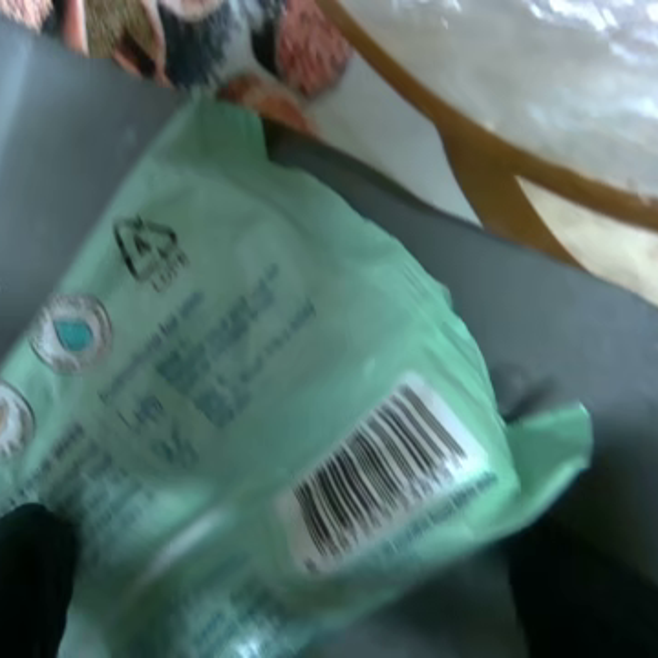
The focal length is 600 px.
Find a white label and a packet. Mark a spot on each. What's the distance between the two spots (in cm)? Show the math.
White label: at (410, 454), depth ≈ 7.5 cm
Packet: at (236, 410), depth ≈ 8.4 cm
Offset across the image ≈ 2.3 cm
Depth offset = 8.4 − 7.5 = 0.9 cm
Distance = √(offset across the image² + depth offset²) = √(2.3² + 0.9²) = 2.5 cm
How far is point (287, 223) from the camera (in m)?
0.09
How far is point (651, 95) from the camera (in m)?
0.07
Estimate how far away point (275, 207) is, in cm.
8.8
